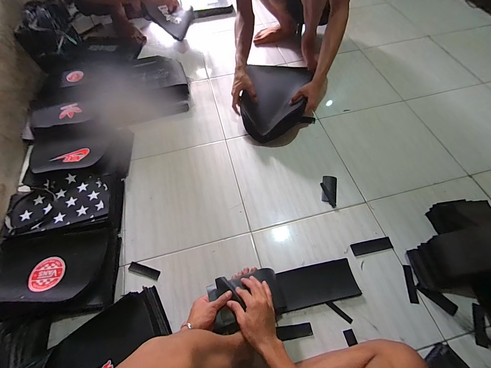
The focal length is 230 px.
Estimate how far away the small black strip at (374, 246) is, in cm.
70.4
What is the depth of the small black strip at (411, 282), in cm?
64.6
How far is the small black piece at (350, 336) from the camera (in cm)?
58.8
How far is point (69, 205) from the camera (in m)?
0.75
